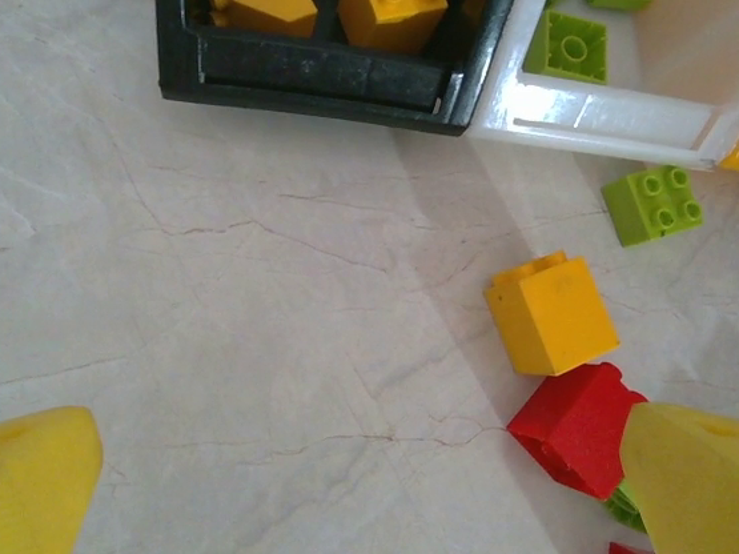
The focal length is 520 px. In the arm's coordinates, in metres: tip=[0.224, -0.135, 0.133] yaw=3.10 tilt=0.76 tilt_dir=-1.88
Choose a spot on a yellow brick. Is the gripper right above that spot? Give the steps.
Yellow brick: at (392, 8)
Going straight down, the gripper lands at: (284, 405)
Error right in the image ≈ 0.032 m
Error up in the image ≈ 0.149 m
Image right, in the arm's axes = (cos(yaw), sin(yaw)) = (cos(3.10), sin(3.10)) = (-0.999, 0.042)
Image up, in the arm's axes = (-sin(yaw), cos(yaw)) = (-0.042, -0.999)
Move = error right · image right + error up · image up = 0.032 · (-0.999, 0.042) + 0.149 · (-0.042, -0.999) = (-0.038, -0.148) m
Goal = tip + move = (0.224, -0.135) + (-0.038, -0.148) = (0.186, -0.283) m
Distance to move = √((-0.038)² + (-0.148)²) = 0.153 m
Lined up (within 0.02 m)? 0.153 ≥ 0.02, so no
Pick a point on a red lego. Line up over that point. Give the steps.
Red lego: at (569, 424)
Going straight down, the gripper lands at: (284, 405)
Error right in the image ≈ 0.101 m
Error up in the image ≈ -0.008 m
Image right, in the arm's axes = (cos(yaw), sin(yaw)) = (cos(3.10), sin(3.10)) = (-0.999, 0.042)
Image up, in the arm's axes = (-sin(yaw), cos(yaw)) = (-0.042, -0.999)
Move = error right · image right + error up · image up = 0.101 · (-0.999, 0.042) + (-0.008) · (-0.042, -0.999) = (-0.101, 0.012) m
Goal = tip + move = (0.224, -0.135) + (-0.101, 0.012) = (0.123, -0.123) m
Distance to move = √((-0.101)² + 0.012²) = 0.102 m
Lined up before the move (within 0.02 m)? 0.102 ≥ 0.02, so no
